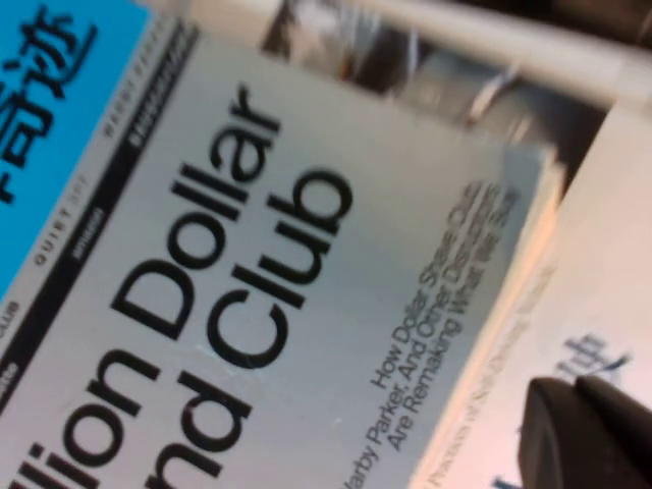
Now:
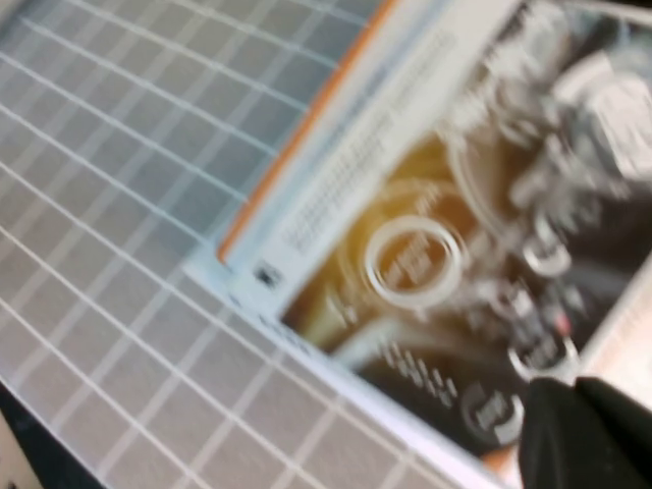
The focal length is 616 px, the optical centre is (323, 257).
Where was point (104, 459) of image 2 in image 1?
out of view
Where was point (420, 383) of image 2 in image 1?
out of view
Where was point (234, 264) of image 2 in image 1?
out of view
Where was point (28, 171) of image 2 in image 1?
out of view
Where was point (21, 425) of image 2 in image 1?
out of view
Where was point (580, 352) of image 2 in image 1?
out of view
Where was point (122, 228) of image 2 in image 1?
out of view
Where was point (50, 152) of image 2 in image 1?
out of view
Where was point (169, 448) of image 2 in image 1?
out of view
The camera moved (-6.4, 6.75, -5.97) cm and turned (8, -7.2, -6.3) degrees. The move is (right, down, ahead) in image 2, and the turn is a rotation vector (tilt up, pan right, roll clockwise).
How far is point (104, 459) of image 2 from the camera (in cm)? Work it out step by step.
Match in image 1: out of view, so can't triangulate
Estimated depth ≈ 38.3 cm
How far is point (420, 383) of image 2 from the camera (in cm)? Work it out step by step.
Match in image 1: out of view, so can't triangulate
Estimated depth ≈ 23.1 cm
